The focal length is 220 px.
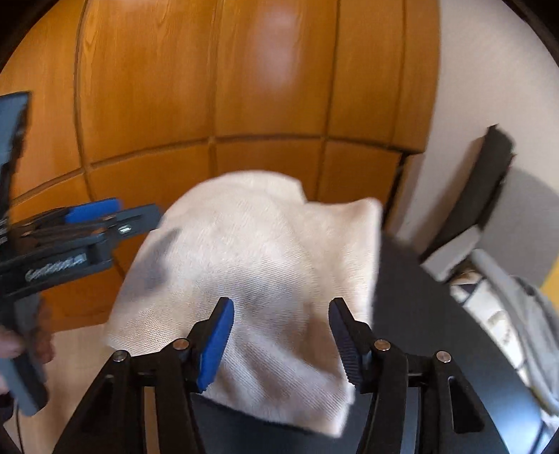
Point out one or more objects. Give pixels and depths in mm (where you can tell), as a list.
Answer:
- sweater (266, 272)
- desk (423, 332): 297 mm

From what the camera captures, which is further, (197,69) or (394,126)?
(394,126)

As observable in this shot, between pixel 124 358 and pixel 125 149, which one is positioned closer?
pixel 124 358

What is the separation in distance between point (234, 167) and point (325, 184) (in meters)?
0.362

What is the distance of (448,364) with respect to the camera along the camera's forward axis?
5.3cm

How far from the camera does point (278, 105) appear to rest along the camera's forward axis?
58.7 centimetres

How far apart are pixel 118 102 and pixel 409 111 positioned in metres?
1.135

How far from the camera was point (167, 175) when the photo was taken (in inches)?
21.98

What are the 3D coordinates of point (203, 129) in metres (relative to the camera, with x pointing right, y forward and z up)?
(-0.209, 0.538, 0.275)

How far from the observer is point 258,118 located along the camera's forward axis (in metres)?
0.585

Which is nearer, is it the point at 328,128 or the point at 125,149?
the point at 125,149

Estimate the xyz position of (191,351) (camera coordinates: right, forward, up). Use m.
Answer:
(-0.037, 0.075, -0.051)

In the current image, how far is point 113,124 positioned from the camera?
0.411 meters

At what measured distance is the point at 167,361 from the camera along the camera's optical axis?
0.065 m

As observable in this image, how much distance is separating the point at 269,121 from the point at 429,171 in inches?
40.08

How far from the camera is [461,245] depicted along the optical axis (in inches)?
22.14

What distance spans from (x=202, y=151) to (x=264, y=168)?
206mm

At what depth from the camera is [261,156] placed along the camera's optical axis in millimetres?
654
